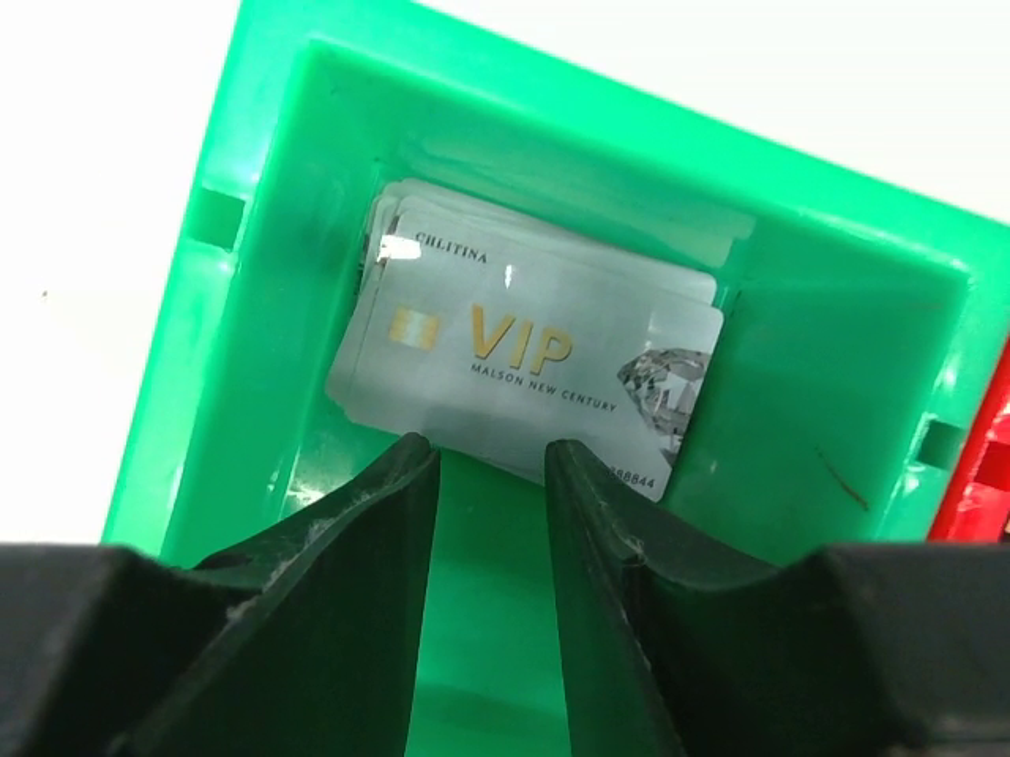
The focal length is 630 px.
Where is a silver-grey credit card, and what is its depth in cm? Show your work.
Location: (527, 365)
Edge pixels: (361, 306), (691, 414)
Size in pixels = √((691 − 361)² + (414 − 306)²) = 347 px
Real size ≈ 8.3 cm
Distance from the camera = focal length × real size ÷ size in pixels = 630 × 8.3 ÷ 347 = 15.1 cm
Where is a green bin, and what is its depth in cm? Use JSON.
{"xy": [251, 314], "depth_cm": 10.3}
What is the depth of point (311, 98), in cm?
9.6
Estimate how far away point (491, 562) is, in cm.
17.0
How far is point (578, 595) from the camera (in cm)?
10.0
